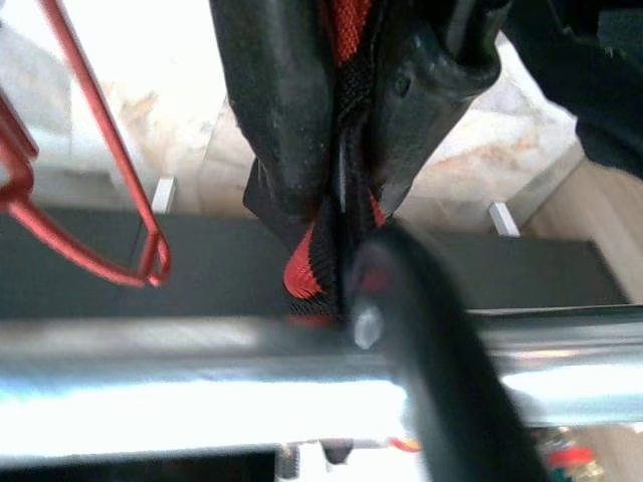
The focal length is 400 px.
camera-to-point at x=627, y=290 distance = 92.7 centimeters
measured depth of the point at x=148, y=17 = 76.1 centimeters
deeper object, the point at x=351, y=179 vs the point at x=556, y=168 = the point at x=556, y=168
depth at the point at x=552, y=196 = 116.8 centimeters
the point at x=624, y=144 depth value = 26.8 centimeters
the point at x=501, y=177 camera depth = 113.5 centimeters
